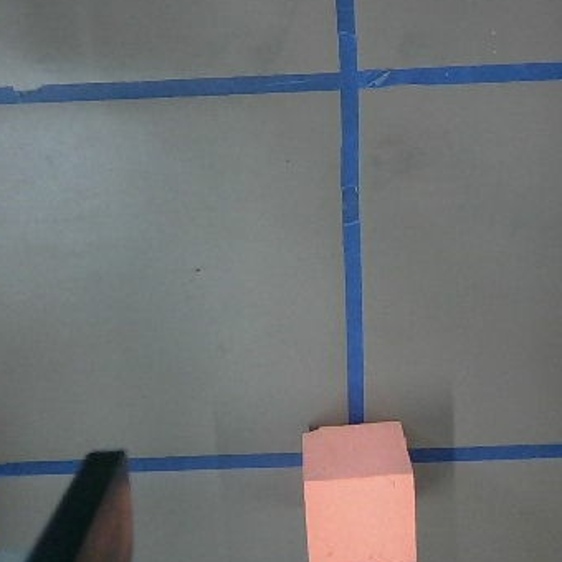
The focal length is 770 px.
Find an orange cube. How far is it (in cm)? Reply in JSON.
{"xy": [354, 466], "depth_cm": 43.9}
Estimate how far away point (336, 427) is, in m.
0.481
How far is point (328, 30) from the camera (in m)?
0.431
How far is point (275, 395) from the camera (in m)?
0.481
